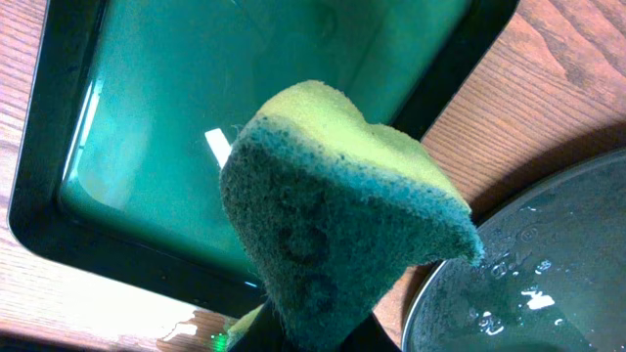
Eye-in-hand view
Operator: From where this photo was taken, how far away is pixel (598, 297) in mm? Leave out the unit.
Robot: 304
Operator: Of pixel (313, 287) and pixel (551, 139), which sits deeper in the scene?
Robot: pixel (551, 139)
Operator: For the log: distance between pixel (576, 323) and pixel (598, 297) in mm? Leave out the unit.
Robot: 35
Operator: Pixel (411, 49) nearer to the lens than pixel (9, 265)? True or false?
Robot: true
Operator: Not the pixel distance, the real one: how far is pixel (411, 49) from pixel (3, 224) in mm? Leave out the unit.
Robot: 308
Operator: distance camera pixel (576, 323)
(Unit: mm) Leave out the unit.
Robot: 317
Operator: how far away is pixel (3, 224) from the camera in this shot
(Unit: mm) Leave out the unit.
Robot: 229
